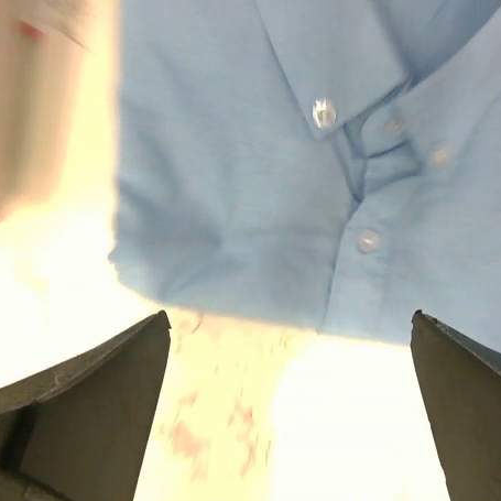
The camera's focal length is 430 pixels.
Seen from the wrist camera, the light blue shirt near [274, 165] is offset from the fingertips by 0.008 m to the left.
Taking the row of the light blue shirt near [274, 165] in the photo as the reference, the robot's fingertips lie below it.
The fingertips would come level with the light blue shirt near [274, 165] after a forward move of 0.125 m.
